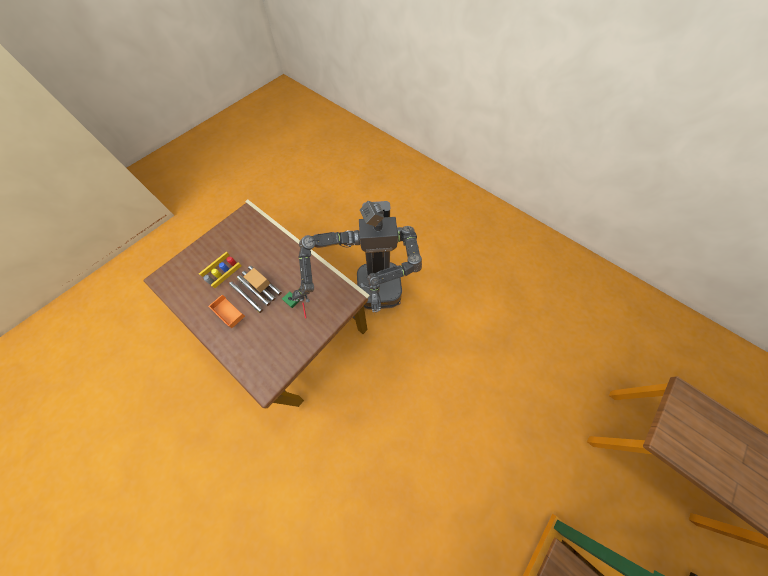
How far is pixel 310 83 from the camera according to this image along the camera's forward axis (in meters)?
4.517

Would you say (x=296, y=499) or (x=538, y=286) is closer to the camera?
(x=296, y=499)

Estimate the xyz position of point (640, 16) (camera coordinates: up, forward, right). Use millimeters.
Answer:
(1798, 1900, 1699)

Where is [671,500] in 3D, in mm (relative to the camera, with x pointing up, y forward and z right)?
(-1747, 2358, 2363)

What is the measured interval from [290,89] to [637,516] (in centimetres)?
657.0

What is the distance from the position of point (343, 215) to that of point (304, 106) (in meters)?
2.219

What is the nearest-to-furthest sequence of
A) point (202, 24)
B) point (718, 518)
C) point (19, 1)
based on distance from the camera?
point (718, 518)
point (19, 1)
point (202, 24)

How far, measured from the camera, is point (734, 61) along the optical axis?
1784 millimetres

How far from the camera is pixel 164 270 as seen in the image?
225.5cm

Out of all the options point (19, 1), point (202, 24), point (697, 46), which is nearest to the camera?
point (697, 46)

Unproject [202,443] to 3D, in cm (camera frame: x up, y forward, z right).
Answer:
(-136.1, 251.2, -158.9)

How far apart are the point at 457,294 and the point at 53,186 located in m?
3.897

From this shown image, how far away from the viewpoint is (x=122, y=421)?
258.1cm

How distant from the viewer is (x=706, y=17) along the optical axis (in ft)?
5.701

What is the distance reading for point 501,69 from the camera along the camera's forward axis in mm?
2648

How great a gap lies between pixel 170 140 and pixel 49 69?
124.3 cm

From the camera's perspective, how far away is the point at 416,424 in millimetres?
2584

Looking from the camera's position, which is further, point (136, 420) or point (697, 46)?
point (136, 420)

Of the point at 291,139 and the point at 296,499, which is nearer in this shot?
the point at 296,499

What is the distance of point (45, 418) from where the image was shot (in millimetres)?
2587

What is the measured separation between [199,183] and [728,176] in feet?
17.379

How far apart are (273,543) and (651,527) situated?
117.68 inches

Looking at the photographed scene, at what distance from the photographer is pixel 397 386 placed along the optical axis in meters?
2.719
